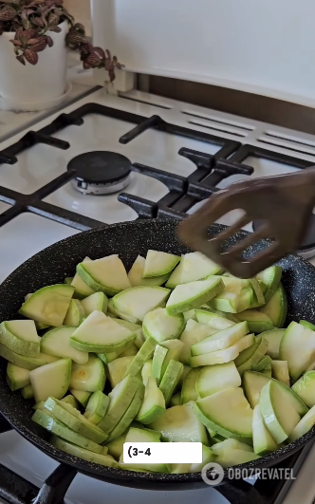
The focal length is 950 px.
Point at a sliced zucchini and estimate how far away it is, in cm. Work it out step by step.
Position in the image: (64, 431)
Edges: (34, 414), (101, 452)
Size in pixels = sqrt((101 - 34)^2 + (452 - 414)^2) = 77 px
Actual size ≈ 6.1 cm
Depth = focal length * actual size / size in pixels = 950 * 6.1 / 77 = 75.3 cm
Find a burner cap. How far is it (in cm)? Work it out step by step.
Position in the image: (101, 172)
Edges: (67, 169), (130, 172)
Size in pixels = sqrt((130 - 67)^2 + (172 - 169)^2) = 63 px
Actual size ≈ 7.3 cm
Depth = focal length * actual size / size in pixels = 950 * 7.3 / 63 = 110.1 cm
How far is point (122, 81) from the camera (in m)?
1.328
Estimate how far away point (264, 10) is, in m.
1.168
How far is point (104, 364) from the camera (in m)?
0.833
